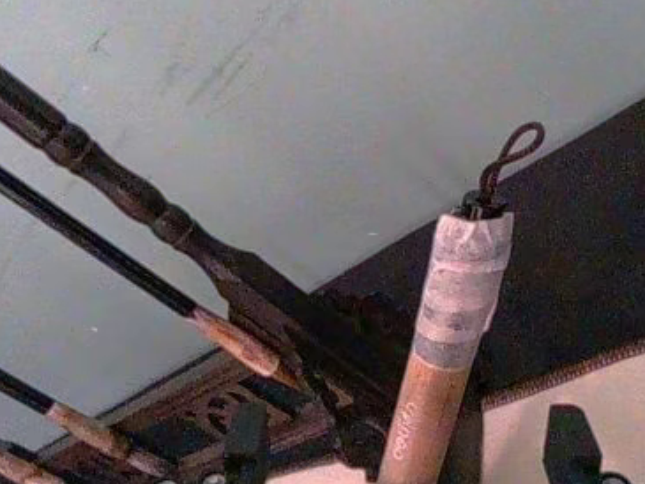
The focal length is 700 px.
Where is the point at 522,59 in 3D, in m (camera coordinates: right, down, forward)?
(0.106, -0.097, 0.357)

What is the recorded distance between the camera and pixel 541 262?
337 millimetres

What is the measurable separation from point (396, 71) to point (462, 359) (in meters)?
0.267

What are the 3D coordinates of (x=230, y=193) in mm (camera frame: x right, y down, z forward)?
(-61, -33, 476)

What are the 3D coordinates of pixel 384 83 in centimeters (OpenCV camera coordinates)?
(3.5, -8.9, 38.7)

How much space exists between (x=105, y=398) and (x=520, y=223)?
510mm

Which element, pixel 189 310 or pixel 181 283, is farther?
pixel 181 283

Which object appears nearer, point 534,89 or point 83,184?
point 534,89

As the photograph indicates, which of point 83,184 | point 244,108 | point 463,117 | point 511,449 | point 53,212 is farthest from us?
point 83,184

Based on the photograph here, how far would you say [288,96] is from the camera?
0.407 meters

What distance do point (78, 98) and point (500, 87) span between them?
0.259 m

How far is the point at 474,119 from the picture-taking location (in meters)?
0.390

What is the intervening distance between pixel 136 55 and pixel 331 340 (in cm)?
23.6

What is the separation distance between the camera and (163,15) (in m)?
0.385

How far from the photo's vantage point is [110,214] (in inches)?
20.41

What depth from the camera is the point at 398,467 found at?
16.0 cm

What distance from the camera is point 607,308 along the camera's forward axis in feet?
0.941

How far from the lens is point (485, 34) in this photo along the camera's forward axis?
13.85 inches

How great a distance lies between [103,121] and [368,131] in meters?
0.172

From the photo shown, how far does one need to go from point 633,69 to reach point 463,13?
0.094 metres

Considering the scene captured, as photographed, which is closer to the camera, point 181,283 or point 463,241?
point 463,241

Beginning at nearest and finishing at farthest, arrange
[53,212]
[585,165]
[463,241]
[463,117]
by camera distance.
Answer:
1. [463,241]
2. [53,212]
3. [585,165]
4. [463,117]

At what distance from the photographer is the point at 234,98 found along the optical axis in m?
0.417
